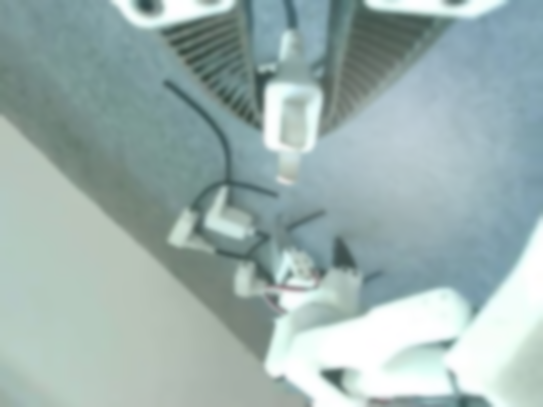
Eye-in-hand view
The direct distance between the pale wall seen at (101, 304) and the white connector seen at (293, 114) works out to 462 mm.
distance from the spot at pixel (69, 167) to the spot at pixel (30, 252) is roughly 115 mm
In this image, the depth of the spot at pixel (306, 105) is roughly 107 mm.
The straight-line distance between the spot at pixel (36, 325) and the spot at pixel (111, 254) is 126 mm.
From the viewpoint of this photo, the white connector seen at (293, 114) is 104 mm away.
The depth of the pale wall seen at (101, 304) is 486 mm.
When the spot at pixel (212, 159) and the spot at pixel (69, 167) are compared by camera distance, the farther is the spot at pixel (69, 167).
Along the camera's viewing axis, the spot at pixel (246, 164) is 404 mm out.
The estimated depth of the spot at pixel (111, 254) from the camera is 522 mm.
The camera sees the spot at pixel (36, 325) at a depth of 423 mm.
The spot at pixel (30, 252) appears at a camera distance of 450 mm.
